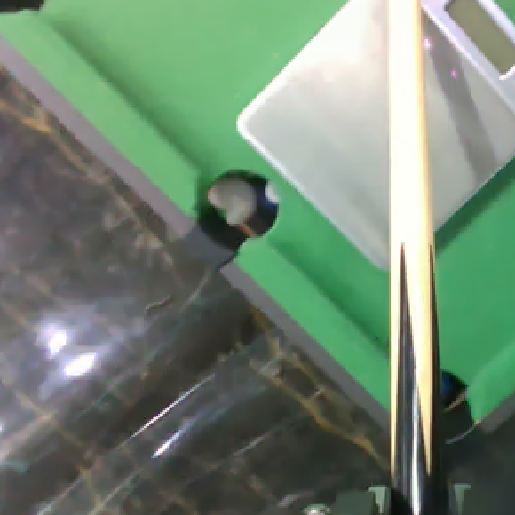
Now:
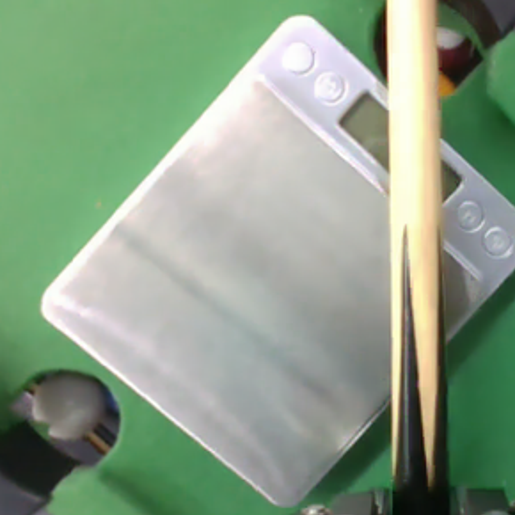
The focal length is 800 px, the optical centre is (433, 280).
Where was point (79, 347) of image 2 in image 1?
[261, 155]
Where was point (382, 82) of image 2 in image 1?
out of view
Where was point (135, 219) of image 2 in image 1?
[302, 72]
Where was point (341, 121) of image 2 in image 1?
[446, 8]
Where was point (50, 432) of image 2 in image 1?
[227, 215]
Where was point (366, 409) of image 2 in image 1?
[448, 209]
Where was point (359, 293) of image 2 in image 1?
[449, 129]
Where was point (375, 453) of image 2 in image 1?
[449, 242]
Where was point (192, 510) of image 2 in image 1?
[325, 271]
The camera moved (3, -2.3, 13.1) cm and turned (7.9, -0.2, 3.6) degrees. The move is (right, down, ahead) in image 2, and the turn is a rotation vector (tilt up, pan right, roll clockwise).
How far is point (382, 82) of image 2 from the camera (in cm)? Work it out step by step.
Same point in image 1: out of view, so can't triangulate
Depth by eye ≈ 25.7 cm
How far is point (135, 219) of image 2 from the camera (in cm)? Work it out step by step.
Same point in image 1: (302, 72)
Lens distortion: small
Without the rotation = (302, 72) rotated by (-7.9, 0.2, -3.6) degrees = (299, 195)
Parallax in x = 299 - 135 = 164 px
Pixels from centre = 299 - 433 = -134 px
Depth = (focal length * move right - pixels from centre * move ahead) / parallax = (800 * 3 - (-134) * 13.1) / 164 = (2400 - (-1755.4)) / 164 = 4155.4 / 164 = 25.3 cm
